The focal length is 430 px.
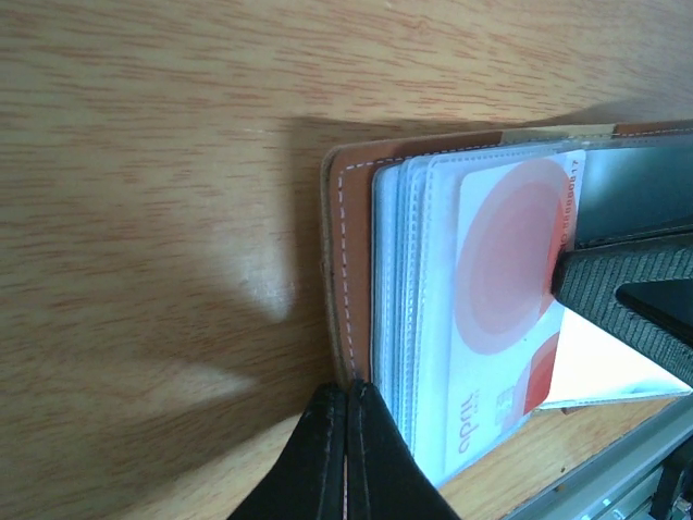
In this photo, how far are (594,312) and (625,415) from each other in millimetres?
148

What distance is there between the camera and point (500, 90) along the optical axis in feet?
0.350

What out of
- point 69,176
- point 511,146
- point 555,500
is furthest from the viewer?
point 555,500

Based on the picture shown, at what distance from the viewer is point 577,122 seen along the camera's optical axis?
0.420 ft

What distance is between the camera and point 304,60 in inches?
3.02

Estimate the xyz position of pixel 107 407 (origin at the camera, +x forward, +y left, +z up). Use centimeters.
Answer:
(7.5, 4.3, -2.6)

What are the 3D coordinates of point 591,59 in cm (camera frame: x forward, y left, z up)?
(12.3, -7.1, 5.9)

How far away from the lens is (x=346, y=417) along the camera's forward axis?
0.082 meters

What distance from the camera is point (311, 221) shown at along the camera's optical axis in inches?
3.44

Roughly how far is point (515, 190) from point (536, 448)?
0.419 feet

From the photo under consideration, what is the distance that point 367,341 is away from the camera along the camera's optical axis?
0.304ft

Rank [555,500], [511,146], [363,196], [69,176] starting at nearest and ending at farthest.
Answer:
[69,176]
[363,196]
[511,146]
[555,500]

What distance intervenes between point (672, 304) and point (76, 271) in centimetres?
14.3

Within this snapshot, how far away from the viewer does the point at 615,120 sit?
0.140 meters

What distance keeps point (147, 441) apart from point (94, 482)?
0.011 m

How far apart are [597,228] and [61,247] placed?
0.140 metres

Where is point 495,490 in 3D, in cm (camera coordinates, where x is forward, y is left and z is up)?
(16.9, -5.9, -9.2)

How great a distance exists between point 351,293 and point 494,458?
115 millimetres

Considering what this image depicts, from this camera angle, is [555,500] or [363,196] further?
[555,500]

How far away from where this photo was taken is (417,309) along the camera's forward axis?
94 millimetres

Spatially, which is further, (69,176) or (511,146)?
(511,146)

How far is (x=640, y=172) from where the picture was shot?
13.5 centimetres
